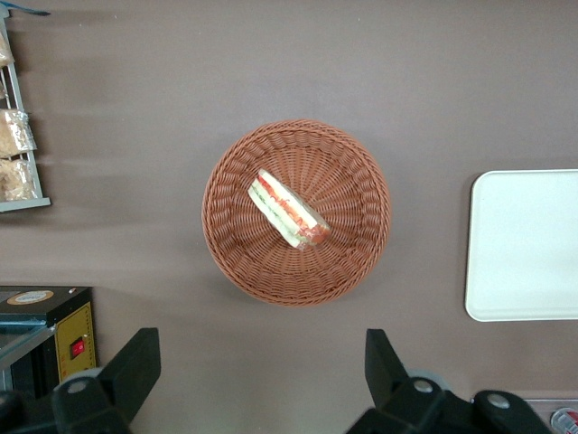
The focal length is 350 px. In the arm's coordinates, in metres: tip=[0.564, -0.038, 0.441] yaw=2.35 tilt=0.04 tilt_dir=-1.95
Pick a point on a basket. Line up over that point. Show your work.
Basket: at (235, 262)
Where the gripper would land: (284, 229)
Gap right in the image ~ -0.085 m
Gap up in the image ~ -0.068 m
Image right, in the arm's axes = (cos(yaw), sin(yaw)) = (cos(2.35), sin(2.35)) = (-0.703, 0.711)
Image up, in the arm's axes = (-sin(yaw), cos(yaw)) = (-0.711, -0.703)
Move = gap right * image right + gap up * image up = -0.085 * (-0.703, 0.711) + (-0.068) * (-0.711, -0.703) = (0.108, -0.013) m
Goal = tip + move = (0.564, -0.038) + (0.108, -0.013) = (0.672, -0.051) m
Distance to move = sqrt(0.108**2 + (-0.013)**2) = 0.109 m
Already lined up (within 0.02 m)? 0.109 >= 0.02, so no
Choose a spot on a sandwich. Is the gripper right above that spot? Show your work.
Sandwich: at (287, 211)
Where the gripper would land: (284, 229)
Gap right in the image ~ 0.003 m
Gap up in the image ~ 0.023 m
Image right, in the arm's axes = (cos(yaw), sin(yaw)) = (cos(2.35), sin(2.35)) = (-0.703, 0.711)
Image up, in the arm's axes = (-sin(yaw), cos(yaw)) = (-0.711, -0.703)
Move = gap right * image right + gap up * image up = 0.003 * (-0.703, 0.711) + 0.023 * (-0.711, -0.703) = (-0.018, -0.014) m
Goal = tip + move = (0.564, -0.038) + (-0.018, -0.014) = (0.546, -0.052) m
Distance to move = sqrt((-0.018)**2 + (-0.014)**2) = 0.023 m
Lined up (within 0.02 m)? 0.023 >= 0.02, so no
